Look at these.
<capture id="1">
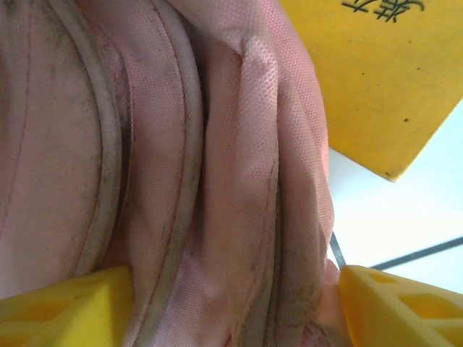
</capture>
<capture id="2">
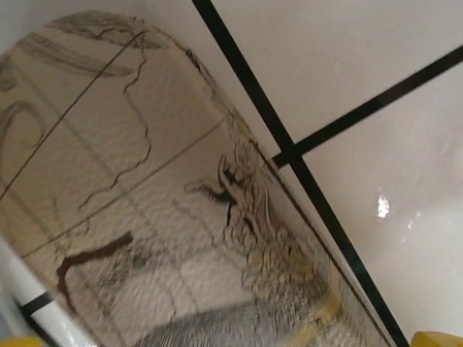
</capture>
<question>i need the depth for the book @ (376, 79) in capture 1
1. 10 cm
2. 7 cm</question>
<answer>1. 10 cm</answer>
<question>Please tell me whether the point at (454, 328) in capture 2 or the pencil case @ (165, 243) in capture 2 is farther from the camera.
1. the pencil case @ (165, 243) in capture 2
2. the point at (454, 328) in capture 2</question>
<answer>2. the point at (454, 328) in capture 2</answer>
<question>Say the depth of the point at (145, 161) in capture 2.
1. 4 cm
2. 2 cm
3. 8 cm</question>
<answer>3. 8 cm</answer>
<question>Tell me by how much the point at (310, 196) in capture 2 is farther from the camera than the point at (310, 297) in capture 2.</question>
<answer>3 cm</answer>
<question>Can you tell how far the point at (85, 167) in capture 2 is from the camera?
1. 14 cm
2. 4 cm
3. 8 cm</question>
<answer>3. 8 cm</answer>
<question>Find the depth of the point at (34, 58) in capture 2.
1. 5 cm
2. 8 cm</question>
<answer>2. 8 cm</answer>
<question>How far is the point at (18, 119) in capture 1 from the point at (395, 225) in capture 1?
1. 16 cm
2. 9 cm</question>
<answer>1. 16 cm</answer>
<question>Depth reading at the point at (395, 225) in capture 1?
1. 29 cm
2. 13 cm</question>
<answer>2. 13 cm</answer>
